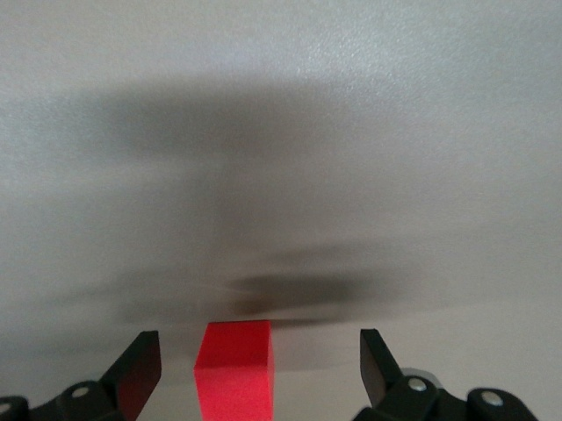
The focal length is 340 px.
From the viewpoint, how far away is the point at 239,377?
0.159 meters

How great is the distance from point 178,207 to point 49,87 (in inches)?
2.98

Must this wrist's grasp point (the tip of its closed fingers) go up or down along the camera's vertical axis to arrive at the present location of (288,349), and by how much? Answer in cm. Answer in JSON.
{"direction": "down", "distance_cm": 1.9}

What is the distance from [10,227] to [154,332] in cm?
9.6

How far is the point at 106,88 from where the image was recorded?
0.484 feet

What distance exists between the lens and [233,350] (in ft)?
0.553

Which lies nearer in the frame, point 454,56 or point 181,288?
point 454,56

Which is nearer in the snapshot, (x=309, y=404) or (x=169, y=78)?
(x=169, y=78)

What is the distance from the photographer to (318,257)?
0.573 feet

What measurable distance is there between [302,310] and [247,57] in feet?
0.422

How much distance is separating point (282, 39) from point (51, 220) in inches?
5.53

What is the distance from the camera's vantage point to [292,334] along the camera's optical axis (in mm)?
190

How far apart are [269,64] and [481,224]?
0.422 ft

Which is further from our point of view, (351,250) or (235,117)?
(351,250)

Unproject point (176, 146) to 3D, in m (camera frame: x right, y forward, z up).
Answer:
(-0.049, 0.156, 0.030)

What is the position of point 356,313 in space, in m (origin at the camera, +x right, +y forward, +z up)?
(0.040, 0.186, -0.056)

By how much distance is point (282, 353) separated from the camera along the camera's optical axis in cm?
19.4

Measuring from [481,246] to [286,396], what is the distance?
141 mm

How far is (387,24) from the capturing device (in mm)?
140

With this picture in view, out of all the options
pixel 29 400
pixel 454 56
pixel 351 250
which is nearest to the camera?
pixel 454 56

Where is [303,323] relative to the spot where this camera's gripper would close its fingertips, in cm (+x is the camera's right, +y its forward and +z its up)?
(2.2, 2.4, -0.2)

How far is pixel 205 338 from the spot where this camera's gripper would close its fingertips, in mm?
34

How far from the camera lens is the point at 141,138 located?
15.5 cm

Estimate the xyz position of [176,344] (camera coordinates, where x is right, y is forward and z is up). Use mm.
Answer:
(-61, 192, -75)

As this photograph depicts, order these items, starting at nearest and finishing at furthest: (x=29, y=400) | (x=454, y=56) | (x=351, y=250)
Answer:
(x=454, y=56), (x=351, y=250), (x=29, y=400)

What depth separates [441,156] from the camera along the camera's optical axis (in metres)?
0.158

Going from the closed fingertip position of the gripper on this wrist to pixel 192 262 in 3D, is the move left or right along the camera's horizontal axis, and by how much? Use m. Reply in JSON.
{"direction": "left", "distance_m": 0.036}
